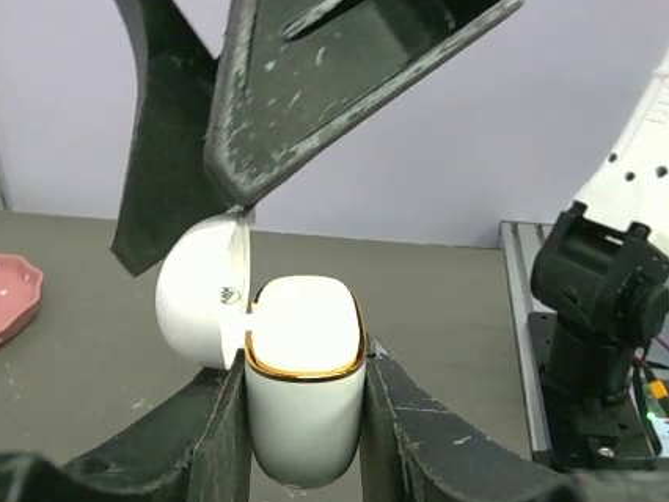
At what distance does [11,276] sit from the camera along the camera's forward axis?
0.65 meters

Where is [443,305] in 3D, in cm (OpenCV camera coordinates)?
(11.0, 5.6, 63.0)

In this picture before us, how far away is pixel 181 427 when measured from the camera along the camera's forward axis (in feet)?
0.29

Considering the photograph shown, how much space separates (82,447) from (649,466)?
415 mm

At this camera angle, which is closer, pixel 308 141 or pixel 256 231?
pixel 308 141

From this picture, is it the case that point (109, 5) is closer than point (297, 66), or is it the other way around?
point (297, 66)

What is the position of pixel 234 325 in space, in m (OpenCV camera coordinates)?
(-0.019, 0.014, 0.113)

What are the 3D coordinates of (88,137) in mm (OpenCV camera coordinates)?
(-336, -155, 825)

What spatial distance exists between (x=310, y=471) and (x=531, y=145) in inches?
27.54

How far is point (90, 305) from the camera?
62.3cm

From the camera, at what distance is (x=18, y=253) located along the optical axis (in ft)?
2.36

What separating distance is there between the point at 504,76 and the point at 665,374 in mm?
365

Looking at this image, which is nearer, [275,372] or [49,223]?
[275,372]

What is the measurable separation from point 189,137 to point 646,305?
0.34 metres

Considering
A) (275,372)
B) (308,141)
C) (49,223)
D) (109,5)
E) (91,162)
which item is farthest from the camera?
(91,162)

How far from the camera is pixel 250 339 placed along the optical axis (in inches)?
4.50

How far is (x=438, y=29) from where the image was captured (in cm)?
14.7

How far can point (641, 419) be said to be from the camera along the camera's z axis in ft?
1.56

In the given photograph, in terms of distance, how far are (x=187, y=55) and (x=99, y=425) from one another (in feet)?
1.15

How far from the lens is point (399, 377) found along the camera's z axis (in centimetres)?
11.5

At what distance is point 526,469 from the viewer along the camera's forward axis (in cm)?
7.4

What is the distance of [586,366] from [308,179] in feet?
1.44

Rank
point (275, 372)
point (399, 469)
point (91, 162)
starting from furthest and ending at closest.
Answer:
point (91, 162), point (275, 372), point (399, 469)
